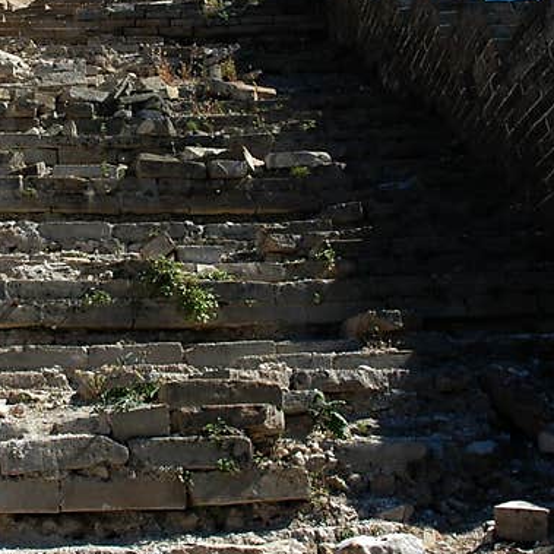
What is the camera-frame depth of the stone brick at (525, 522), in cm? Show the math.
Edges: (492, 522), (550, 522)
Physical size across the view ~ 23.6 cm
Apparent size = 550 - 492 = 58 px
Focal length ~ 1080 px
Distance from the camera = focal length * physical size / apparent size = 1080 * 23.6 / 58 = 439.4 cm
